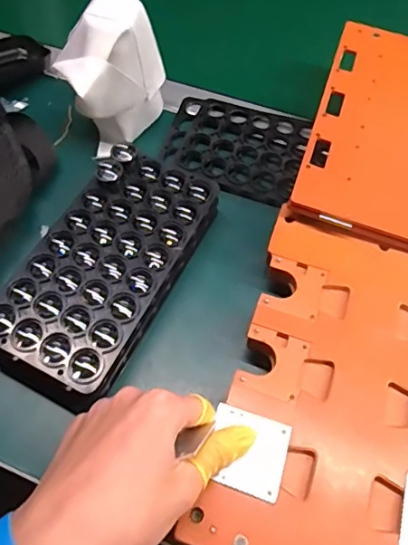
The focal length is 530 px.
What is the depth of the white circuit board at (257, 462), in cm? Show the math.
Edge pixels: (215, 427), (287, 452)
Actual span ≈ 4.7 cm
Span in pixels = √((287 − 215)² + (452 − 427)²) = 76 px
Depth = focal length × actual span / span in pixels = 530 × 4.7 / 76 = 32.8 cm
